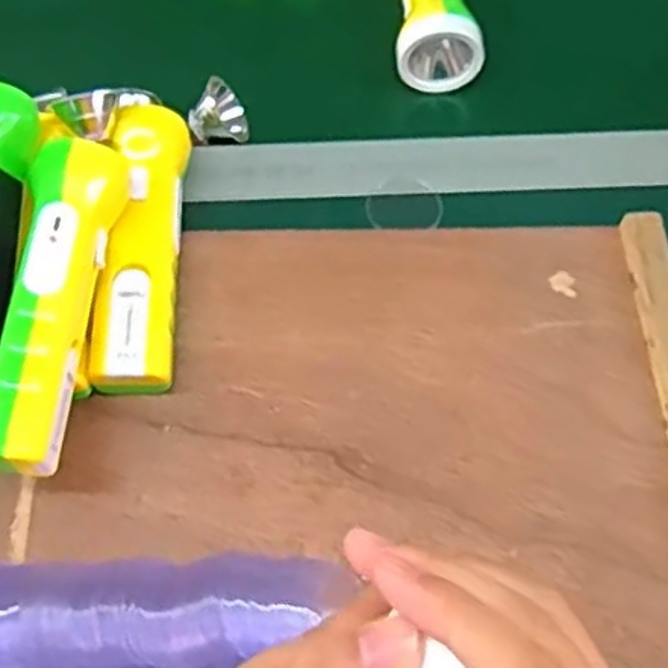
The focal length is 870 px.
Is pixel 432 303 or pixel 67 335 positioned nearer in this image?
pixel 67 335

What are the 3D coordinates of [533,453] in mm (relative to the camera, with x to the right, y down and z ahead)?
(100, 59, 453)

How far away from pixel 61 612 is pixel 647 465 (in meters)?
0.287

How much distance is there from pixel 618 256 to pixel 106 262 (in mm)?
283

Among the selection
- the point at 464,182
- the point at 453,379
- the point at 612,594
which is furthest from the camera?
the point at 464,182

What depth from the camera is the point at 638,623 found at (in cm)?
41.7

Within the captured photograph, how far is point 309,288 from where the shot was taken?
1.590 ft

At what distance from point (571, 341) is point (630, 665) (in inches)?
6.25

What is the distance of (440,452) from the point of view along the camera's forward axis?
0.453 m

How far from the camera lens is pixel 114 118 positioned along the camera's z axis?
479 millimetres

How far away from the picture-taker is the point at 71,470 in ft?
1.444

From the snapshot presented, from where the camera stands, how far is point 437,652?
0.243m

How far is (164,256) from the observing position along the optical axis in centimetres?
46.6

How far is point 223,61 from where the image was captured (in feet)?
2.145

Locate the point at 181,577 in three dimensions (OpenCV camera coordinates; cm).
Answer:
(-6.7, 10.7, 38.8)

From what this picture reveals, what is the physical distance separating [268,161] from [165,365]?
165mm

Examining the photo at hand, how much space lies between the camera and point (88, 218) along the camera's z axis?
0.424 m

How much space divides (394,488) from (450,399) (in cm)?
5.6

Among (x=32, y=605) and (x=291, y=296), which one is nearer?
(x=32, y=605)

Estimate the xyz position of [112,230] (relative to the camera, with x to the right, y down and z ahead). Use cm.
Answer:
(-11.7, -5.5, 45.4)

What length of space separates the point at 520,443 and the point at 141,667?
21.1 centimetres

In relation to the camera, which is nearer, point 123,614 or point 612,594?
point 123,614

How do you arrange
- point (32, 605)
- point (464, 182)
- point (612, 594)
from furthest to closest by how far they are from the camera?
point (464, 182)
point (612, 594)
point (32, 605)
